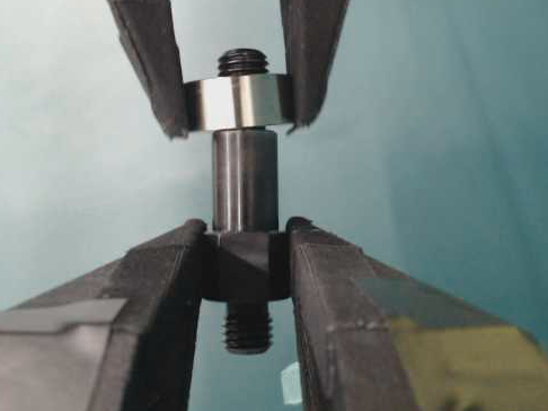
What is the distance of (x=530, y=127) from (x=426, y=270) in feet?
0.24

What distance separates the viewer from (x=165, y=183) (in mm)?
281

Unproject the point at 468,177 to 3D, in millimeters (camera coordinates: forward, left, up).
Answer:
(267, -70, 10)

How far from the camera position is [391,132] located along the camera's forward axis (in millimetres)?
282

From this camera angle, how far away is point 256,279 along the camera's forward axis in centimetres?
15.0

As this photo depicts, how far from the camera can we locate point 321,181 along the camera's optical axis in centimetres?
27.3

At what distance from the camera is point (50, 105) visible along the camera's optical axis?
311mm

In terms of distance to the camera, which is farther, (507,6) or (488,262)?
(507,6)

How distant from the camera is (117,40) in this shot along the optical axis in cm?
32.8

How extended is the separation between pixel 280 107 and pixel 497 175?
0.446ft

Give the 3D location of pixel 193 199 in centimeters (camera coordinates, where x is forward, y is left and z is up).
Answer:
(27.5, 3.0, 0.2)

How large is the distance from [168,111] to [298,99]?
0.03 m

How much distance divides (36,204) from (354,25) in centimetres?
15.2

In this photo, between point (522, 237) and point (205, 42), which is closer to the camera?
point (522, 237)

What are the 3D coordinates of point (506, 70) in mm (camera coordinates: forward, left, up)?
(292, -92, 53)

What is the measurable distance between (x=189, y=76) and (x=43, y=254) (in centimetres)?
9.7

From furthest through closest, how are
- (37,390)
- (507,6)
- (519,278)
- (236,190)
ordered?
1. (507,6)
2. (519,278)
3. (236,190)
4. (37,390)

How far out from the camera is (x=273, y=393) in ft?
0.76

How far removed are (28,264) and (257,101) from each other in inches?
5.89

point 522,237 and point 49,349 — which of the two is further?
point 522,237

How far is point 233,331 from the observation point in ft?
0.50

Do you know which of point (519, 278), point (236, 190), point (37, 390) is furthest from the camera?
point (519, 278)

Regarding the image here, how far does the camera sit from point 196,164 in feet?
0.93
